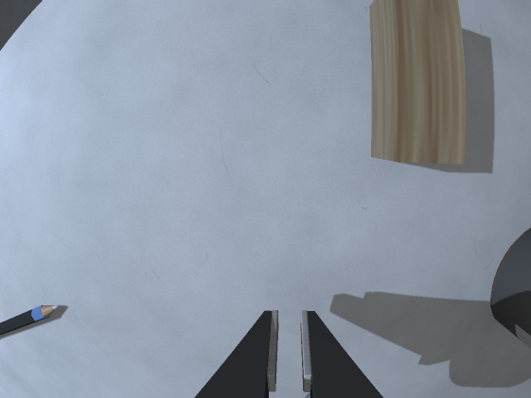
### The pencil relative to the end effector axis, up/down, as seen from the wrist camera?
Down by 3.3 centimeters

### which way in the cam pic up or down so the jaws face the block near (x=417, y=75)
Up

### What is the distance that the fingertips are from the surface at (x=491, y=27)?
~18.1 centimeters

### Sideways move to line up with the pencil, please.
Left by 17.4 centimeters

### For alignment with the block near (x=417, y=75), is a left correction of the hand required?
Nope

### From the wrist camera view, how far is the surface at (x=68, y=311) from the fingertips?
~13.1 centimeters

